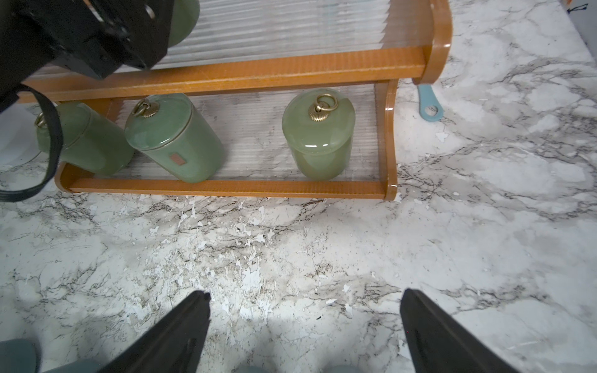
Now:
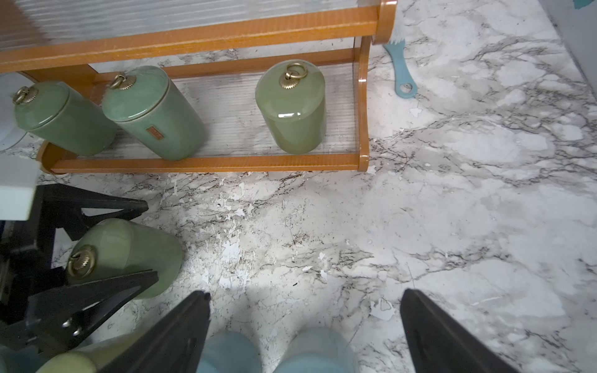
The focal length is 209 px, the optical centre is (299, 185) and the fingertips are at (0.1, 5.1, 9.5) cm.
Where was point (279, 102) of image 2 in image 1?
[307, 133]
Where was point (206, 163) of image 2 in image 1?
[226, 187]
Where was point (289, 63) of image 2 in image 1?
[317, 93]
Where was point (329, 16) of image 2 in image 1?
[372, 56]
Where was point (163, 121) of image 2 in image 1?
[185, 148]
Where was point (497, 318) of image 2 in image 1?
[536, 365]
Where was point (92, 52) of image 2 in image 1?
[121, 87]
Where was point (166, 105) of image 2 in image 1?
[189, 133]
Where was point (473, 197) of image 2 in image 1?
[506, 230]
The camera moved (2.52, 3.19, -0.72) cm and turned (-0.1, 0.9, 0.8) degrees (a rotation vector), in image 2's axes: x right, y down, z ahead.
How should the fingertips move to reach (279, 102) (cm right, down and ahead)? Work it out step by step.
Match in image 1: (307, 133)
Lens distortion: small, but non-square pixels can throw off triangulation
Depth: about 21.3 cm
Right of the camera: about -2.0 cm
Down from the camera: about -7.8 cm
From the fingertips = (right, down, depth) - fingertips = (-2.0, -7.8, 21.3) - (0.1, 5.1, 9.5) = (-2.1, -12.9, 11.8) cm
Is that point where the fingertips would close? no
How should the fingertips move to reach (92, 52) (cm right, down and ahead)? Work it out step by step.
Match in image 1: (121, 87)
Lens distortion: small, but non-square pixels can throw off triangulation
Depth: about 18.1 cm
Right of the camera: about -18.0 cm
Down from the camera: about -10.7 cm
From the fingertips = (right, down, depth) - fingertips = (-18.0, -10.7, 18.1) - (0.1, 5.1, 9.5) = (-18.1, -15.8, 8.6) cm
Is that point where the fingertips would close? no
